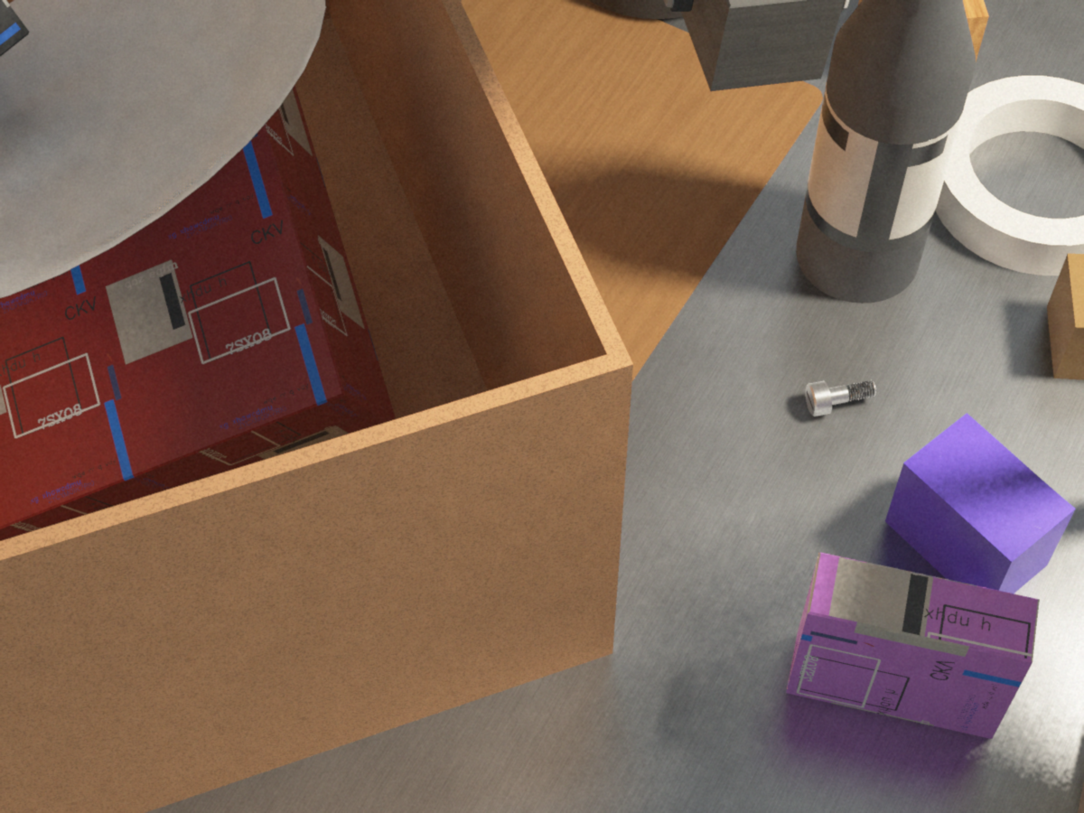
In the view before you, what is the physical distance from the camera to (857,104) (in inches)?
30.29

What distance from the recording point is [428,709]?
757 millimetres

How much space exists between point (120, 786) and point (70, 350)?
0.569ft

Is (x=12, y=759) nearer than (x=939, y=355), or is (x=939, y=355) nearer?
(x=12, y=759)

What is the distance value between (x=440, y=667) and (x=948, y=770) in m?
0.213

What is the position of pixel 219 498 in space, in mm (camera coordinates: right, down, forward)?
(-100, 28, 569)

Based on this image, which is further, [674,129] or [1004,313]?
[674,129]

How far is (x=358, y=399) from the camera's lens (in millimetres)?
720

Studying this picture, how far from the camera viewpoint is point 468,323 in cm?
84.1

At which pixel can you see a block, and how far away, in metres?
(977, 509), 0.757 metres

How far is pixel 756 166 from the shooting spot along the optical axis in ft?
3.020

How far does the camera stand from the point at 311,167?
78.7 centimetres

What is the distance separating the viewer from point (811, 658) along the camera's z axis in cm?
73.4

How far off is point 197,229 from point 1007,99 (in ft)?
1.374

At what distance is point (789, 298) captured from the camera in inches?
34.52

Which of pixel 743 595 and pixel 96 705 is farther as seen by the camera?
pixel 743 595

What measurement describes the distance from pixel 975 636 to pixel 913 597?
0.089ft

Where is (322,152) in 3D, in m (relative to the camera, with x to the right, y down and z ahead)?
(-0.110, -0.128, 0.923)
